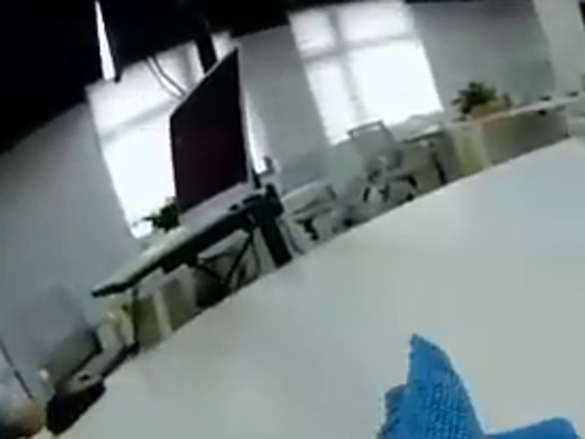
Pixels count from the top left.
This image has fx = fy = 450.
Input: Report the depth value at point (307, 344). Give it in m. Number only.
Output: 0.34
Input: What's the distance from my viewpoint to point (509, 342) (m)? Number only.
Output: 0.21
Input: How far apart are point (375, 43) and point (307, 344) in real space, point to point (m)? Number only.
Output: 5.01
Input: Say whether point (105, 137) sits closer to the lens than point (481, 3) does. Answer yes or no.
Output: Yes
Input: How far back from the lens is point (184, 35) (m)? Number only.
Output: 4.24
